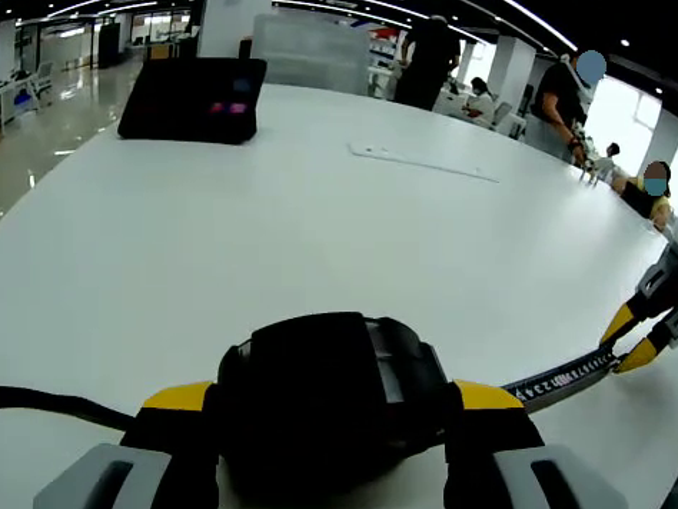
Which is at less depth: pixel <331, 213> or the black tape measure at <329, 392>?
the black tape measure at <329, 392>
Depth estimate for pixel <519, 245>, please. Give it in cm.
35.2 cm
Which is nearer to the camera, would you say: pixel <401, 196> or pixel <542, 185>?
pixel <401, 196>
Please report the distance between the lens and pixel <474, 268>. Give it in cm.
28.9 cm
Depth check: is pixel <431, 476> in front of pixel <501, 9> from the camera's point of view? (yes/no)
yes
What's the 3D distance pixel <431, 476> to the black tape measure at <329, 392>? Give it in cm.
11.5 cm
